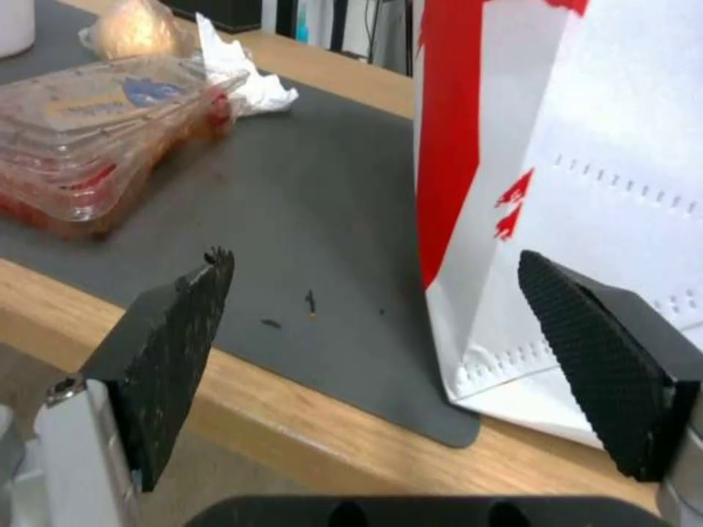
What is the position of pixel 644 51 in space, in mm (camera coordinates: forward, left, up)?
(122, -100, 55)

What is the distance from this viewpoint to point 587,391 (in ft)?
0.31

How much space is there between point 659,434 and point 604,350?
1.7cm

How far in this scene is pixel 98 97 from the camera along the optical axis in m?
0.27

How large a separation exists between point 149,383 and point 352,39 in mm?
1833

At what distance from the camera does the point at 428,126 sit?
0.19m

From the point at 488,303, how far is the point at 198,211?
0.656ft

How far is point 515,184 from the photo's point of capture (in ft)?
0.47

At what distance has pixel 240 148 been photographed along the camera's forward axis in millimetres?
336

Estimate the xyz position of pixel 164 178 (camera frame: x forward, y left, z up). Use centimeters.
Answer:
(27.5, 14.6, 4.9)

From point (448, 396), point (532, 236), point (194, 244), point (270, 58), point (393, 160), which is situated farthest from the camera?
point (270, 58)

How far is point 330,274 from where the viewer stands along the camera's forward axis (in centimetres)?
23.2

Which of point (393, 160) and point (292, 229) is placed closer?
point (292, 229)

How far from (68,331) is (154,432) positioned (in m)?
0.14

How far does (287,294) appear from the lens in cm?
21.2

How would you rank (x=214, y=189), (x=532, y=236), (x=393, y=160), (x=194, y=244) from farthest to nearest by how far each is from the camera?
(x=393, y=160), (x=214, y=189), (x=194, y=244), (x=532, y=236)

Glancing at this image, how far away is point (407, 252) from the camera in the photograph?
266 millimetres

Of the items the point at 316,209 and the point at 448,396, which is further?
the point at 316,209

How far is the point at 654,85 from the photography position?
0.12 m

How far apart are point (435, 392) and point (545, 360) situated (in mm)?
53

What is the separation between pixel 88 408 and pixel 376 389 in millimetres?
130

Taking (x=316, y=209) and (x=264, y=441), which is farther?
(x=316, y=209)

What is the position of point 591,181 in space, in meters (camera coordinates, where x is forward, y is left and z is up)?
(0.137, -0.092, 0.024)
